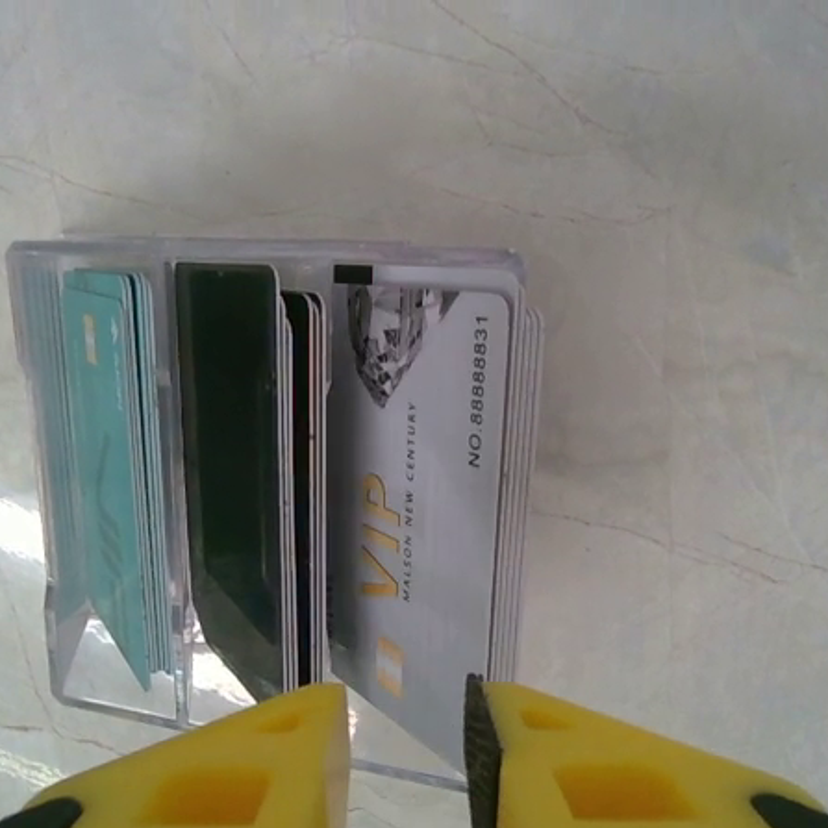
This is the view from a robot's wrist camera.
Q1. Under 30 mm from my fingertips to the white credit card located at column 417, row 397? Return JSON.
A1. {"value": false}

